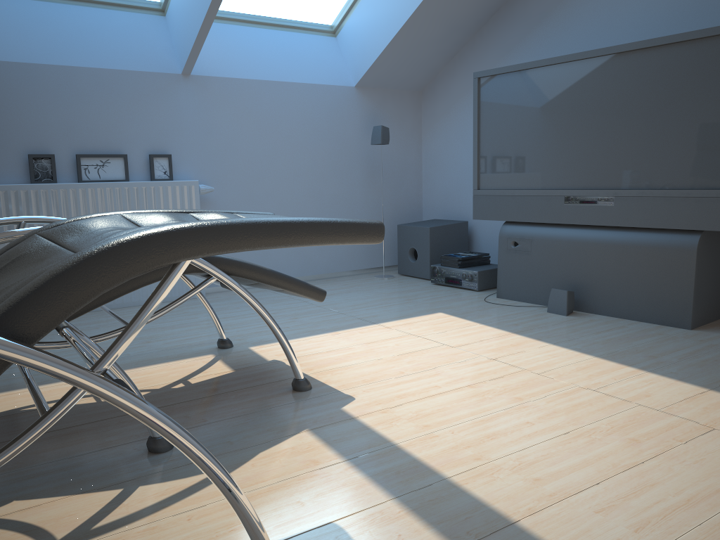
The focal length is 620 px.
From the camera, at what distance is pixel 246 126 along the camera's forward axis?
4.46m

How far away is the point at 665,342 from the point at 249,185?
291 cm

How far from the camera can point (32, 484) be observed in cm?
166

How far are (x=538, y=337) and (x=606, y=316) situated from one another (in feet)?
2.10

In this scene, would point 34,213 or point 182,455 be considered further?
point 34,213

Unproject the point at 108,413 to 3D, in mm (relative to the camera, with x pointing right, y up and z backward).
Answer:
(-871, -498, -2159)

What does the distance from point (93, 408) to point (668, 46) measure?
3.07 m

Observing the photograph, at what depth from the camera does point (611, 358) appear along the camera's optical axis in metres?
2.65

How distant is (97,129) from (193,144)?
62 cm

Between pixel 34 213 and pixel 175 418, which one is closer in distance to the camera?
pixel 175 418

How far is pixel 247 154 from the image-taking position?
14.7ft

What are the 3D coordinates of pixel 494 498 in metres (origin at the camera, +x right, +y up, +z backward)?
(0.33, -0.56, -1.53)

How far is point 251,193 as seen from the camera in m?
4.54

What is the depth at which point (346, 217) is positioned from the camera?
5.02m

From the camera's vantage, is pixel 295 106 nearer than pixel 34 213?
No

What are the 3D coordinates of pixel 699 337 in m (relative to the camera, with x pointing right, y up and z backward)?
(1.61, -0.32, -2.95)

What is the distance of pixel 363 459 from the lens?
176 cm

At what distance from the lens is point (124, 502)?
156 cm

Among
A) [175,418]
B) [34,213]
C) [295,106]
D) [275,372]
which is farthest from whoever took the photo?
[295,106]

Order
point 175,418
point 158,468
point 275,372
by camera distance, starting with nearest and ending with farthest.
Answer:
point 158,468 < point 175,418 < point 275,372

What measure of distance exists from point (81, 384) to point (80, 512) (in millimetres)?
710

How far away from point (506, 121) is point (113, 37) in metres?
2.57

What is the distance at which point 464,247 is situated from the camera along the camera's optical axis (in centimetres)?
491
